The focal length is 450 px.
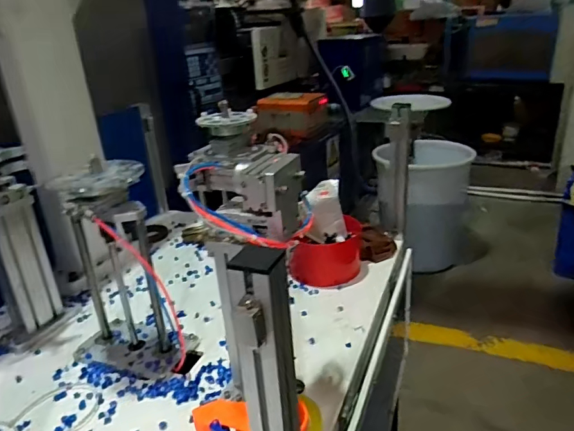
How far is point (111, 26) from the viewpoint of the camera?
1506 millimetres

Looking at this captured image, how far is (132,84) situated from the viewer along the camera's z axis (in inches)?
62.52

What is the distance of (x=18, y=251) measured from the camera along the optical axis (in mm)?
833

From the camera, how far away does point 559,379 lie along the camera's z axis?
153.9 centimetres

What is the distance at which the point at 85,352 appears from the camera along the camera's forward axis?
0.814 meters

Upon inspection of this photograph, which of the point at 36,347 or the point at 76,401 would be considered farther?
the point at 36,347

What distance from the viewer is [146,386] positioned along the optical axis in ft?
2.420

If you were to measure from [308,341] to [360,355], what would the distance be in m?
0.094

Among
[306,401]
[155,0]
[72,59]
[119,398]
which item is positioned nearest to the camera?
[306,401]

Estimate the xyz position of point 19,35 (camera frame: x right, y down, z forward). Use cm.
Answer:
(-49.7, -33.6, 86.3)

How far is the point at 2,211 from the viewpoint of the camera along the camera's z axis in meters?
0.794

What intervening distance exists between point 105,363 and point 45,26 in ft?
2.124

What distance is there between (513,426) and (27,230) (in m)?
1.709

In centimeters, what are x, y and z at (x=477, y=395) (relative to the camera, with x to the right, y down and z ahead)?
(74.0, 70.0, 172.4)

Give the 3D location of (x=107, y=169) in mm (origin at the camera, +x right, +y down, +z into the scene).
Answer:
(-278, -71, 713)

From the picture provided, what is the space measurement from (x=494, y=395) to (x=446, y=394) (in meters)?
0.195

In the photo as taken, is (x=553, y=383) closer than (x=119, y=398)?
No

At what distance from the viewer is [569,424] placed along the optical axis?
59.62 inches

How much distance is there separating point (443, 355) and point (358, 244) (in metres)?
1.116

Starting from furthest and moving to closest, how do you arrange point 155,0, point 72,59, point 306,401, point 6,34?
point 155,0 → point 72,59 → point 6,34 → point 306,401

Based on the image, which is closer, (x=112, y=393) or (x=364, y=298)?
(x=112, y=393)

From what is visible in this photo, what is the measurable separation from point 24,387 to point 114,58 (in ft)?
3.741

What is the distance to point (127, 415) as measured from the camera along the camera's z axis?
689mm
